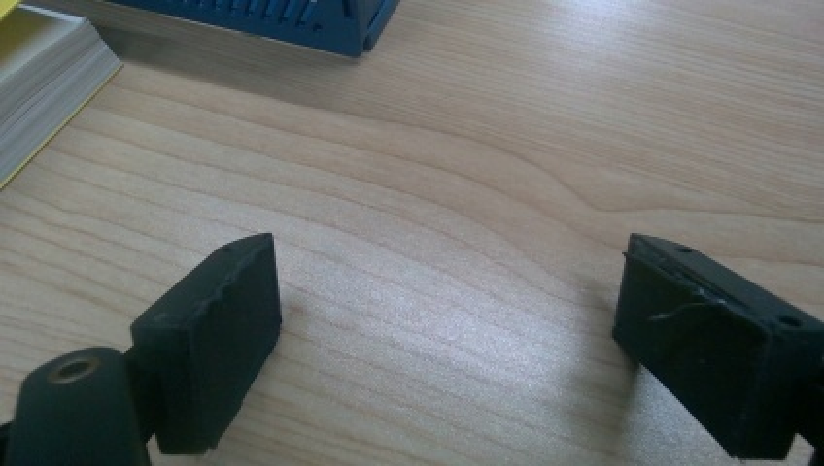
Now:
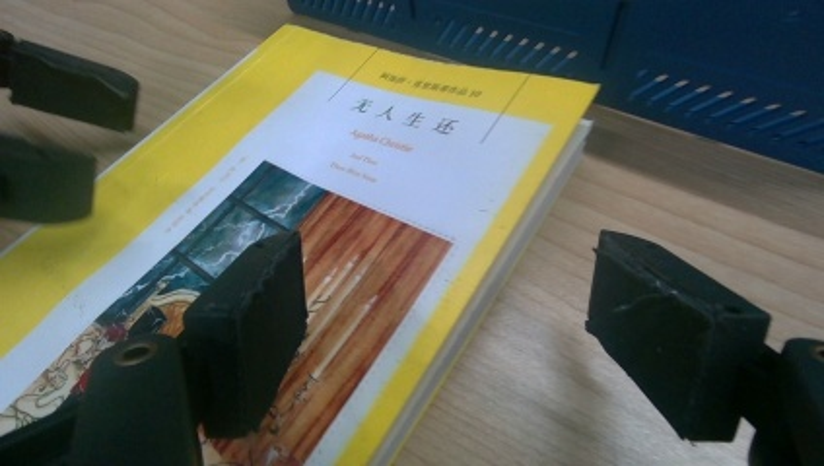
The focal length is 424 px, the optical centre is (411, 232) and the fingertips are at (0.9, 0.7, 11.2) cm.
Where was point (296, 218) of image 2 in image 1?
out of view
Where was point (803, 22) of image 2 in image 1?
out of view
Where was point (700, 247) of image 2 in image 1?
[209, 132]
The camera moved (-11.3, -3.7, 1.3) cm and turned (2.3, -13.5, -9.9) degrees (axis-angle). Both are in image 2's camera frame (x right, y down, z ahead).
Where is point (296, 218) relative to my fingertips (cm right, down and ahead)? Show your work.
In image 1: out of view, so can't triangulate
Estimated depth ≈ 12.9 cm
Right of the camera = (x − centre x) × depth / focal length = (296 − 411) × 12.9 / 424 = -3.5 cm
Down from the camera = (y − centre y) × depth / focal length = (218 − 232) × 12.9 / 424 = -0.4 cm
From the fingertips = (right, down, depth) − fingertips = (-3.5, -0.4, 12.9) − (0.9, 0.7, 11.2) = (-4.4, -1.1, 1.7) cm
Would the fingertips close on that exact spot? no
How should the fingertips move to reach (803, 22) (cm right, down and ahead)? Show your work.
In image 1: out of view, so can't triangulate
Estimated depth ≈ 10.9 cm
Right of the camera = (x − centre x) × depth / focal length = (803 − 411) × 10.9 / 424 = 10.1 cm
Down from the camera = (y − centre y) × depth / focal length = (22 − 232) × 10.9 / 424 = -5.4 cm
From the fingertips = (right, down, depth) − fingertips = (10.1, -5.4, 10.9) − (0.9, 0.7, 11.2) = (9.2, -6.1, -0.3) cm
Would the fingertips close on that exact spot? no
